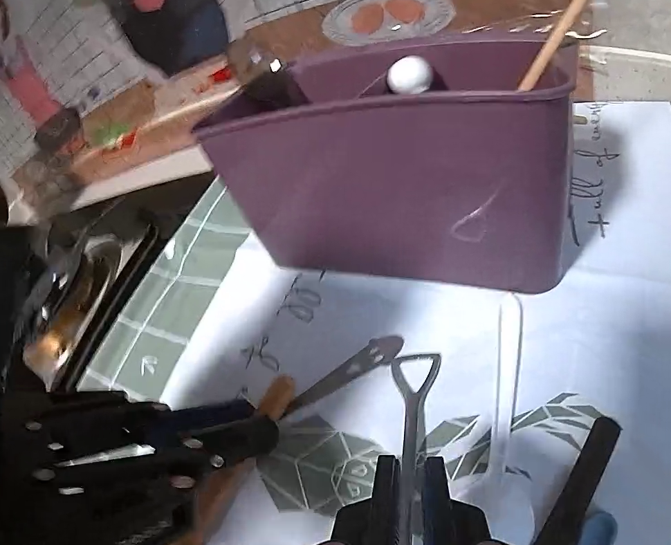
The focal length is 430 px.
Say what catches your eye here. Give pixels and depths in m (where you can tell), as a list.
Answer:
- steel shovel-handled spoon (414, 422): 0.171 m
- holder (407, 187): 0.182 m
- wooden stick (573, 14): 0.144 m
- clear plastic spoon (507, 416)
- black-handled utensil (580, 478): 0.130 m

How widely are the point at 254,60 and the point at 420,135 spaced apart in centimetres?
14.3

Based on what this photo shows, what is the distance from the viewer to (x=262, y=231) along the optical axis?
0.256 meters

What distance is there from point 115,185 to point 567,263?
0.624 metres

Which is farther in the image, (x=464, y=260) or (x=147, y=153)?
(x=147, y=153)

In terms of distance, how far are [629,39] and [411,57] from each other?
19.6cm

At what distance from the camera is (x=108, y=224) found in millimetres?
361

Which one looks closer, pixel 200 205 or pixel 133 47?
pixel 200 205

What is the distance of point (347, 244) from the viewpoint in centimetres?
23.1

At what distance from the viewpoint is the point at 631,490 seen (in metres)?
0.118

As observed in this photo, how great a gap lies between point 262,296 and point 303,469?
0.120 meters

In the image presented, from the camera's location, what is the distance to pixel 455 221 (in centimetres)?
18.5

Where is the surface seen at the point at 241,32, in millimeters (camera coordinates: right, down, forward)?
(-106, -250, 383)

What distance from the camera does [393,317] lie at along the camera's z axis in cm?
21.9

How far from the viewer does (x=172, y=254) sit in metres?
0.334

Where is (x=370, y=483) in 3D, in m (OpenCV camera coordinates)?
(0.013, 0.089, 0.165)

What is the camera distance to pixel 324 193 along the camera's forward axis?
0.207 metres

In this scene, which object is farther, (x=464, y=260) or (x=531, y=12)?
(x=531, y=12)
